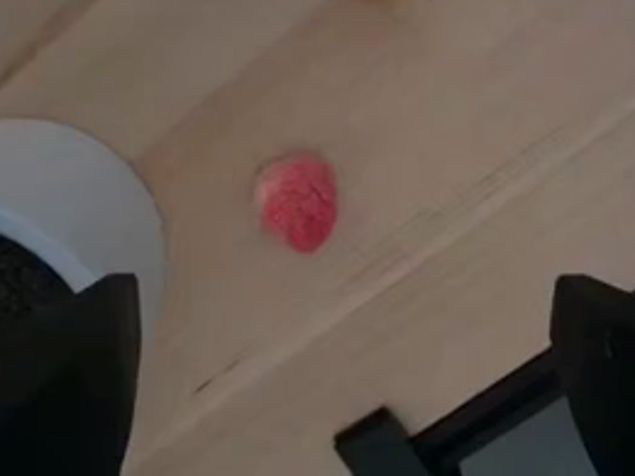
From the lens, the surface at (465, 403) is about 310 millimeters away.
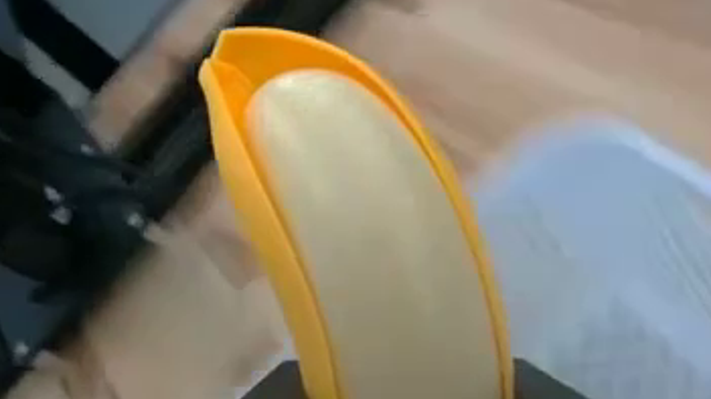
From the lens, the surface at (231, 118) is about 96 millimeters away.
